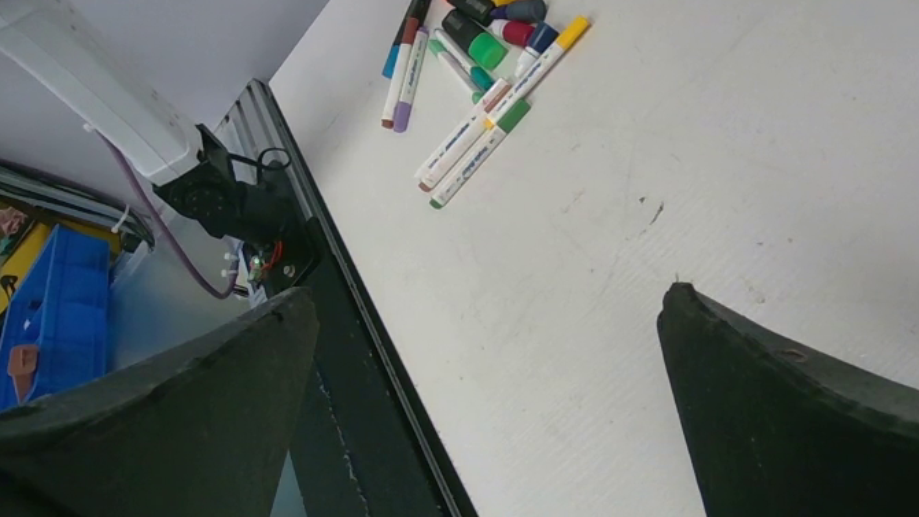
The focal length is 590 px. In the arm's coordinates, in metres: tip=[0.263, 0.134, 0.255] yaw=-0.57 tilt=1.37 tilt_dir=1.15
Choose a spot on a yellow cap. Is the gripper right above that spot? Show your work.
Yellow cap: at (578, 28)
Going straight down, the gripper lands at: (752, 409)
Offset right in the picture ≈ -0.079 m
Offset up in the picture ≈ 0.312 m
Picture right, in the arm's axes = (cos(yaw), sin(yaw)) = (cos(-0.57), sin(-0.57)) = (0.842, -0.540)
Picture up, in the arm's axes = (-sin(yaw), cos(yaw)) = (0.540, 0.842)
Move = offset right × picture right + offset up × picture up = -0.079 × (0.842, -0.540) + 0.312 × (0.540, 0.842) = (0.102, 0.305) m
New position = tip + move = (0.263, 0.134) + (0.102, 0.305) = (0.365, 0.439) m
Distance to move = √(0.102² + 0.305²) = 0.322 m
Lined up (within 0.02 m)? 0.322 ≥ 0.02, so no
